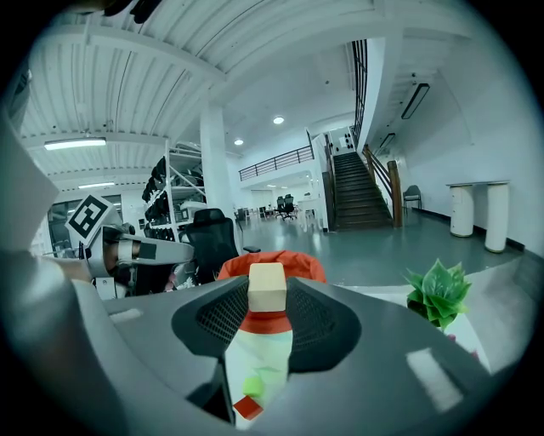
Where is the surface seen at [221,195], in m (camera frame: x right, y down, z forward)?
(-0.594, -0.226, 1.495)

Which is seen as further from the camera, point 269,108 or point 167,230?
point 269,108

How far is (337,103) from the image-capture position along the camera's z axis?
3562mm

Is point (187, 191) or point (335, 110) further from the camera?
point (335, 110)

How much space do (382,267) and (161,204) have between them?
2.475 meters

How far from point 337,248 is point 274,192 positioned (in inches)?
172.91

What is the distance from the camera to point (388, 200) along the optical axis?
235.1 centimetres

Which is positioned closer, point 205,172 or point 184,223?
point 184,223

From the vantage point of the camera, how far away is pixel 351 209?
2.669 metres

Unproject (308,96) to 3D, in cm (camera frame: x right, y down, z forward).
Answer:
(125.4, -390.5, 330.6)

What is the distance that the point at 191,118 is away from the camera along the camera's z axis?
1713mm

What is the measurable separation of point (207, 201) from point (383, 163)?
4.943 metres

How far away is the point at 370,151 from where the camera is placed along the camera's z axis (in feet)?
9.796

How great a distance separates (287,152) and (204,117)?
4.770 metres

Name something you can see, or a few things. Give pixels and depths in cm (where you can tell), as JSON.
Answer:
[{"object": "red block", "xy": [247, 407]}, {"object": "green block", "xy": [259, 383]}, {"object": "cream block", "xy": [266, 288], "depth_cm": 9.9}, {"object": "container", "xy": [269, 259], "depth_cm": 27.8}]

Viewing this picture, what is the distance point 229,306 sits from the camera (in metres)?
0.076

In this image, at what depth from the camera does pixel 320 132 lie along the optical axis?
490.2 centimetres

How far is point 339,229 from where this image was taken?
8.087ft
